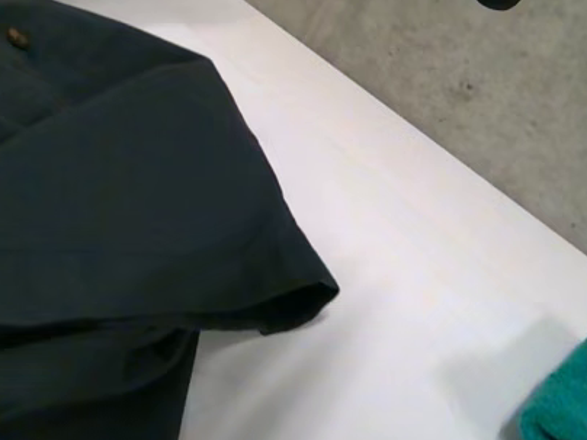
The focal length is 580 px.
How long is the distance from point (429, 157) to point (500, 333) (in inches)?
9.85

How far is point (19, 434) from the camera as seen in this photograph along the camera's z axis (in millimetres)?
237

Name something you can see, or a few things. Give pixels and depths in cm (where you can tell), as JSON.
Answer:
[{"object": "hem", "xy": [252, 288], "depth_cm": 35.0}, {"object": "small button", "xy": [15, 39]}]

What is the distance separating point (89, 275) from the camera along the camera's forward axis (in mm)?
294

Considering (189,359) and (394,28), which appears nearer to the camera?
(189,359)

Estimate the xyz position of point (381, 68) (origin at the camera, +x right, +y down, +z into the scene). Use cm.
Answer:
(11.0, -19.2, 73.1)

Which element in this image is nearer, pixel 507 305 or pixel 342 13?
pixel 507 305

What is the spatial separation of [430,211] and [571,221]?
0.682 ft

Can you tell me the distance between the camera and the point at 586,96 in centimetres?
63.2

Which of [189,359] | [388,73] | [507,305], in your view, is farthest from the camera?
[388,73]

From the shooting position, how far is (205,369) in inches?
12.83

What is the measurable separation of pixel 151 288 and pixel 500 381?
27.6cm

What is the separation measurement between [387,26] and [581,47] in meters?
0.214

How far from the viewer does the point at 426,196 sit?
0.603 meters

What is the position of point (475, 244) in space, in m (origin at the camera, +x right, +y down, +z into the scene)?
(0.175, 0.023, 0.578)

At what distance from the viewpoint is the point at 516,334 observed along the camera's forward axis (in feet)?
1.638

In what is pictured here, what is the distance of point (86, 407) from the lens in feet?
0.847

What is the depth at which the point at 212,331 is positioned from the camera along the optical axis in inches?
13.67
